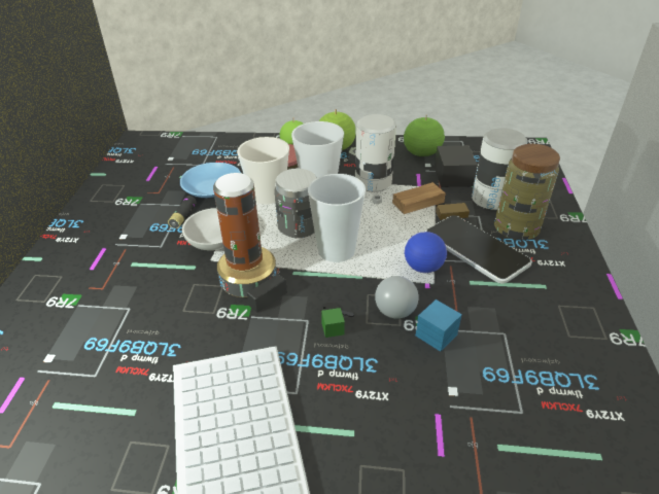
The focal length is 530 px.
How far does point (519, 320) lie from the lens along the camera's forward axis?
28.41 inches

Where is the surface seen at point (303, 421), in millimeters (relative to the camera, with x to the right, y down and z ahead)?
(-30, 198, 603)

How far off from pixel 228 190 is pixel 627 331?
53.9cm

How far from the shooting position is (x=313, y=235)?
86.3 centimetres

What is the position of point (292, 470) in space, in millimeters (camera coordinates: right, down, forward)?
(-38, 228, 541)

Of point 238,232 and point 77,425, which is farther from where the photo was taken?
point 238,232

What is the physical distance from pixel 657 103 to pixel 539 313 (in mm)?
475

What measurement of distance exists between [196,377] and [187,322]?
0.352ft

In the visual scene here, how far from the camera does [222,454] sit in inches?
21.78

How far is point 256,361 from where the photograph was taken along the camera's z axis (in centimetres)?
65.1

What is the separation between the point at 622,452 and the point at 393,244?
15.73 inches

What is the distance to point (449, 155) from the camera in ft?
3.166

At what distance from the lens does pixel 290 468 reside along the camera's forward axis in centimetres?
54.2

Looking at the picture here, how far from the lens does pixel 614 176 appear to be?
1083 millimetres

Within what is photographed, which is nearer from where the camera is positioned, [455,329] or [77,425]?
[77,425]

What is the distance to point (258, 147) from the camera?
0.935 metres

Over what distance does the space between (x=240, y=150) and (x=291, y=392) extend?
0.446 metres

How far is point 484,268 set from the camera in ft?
2.580

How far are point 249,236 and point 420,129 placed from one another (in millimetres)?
456

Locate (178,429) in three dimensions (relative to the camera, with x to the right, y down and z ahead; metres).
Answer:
(-0.167, 0.202, 0.578)
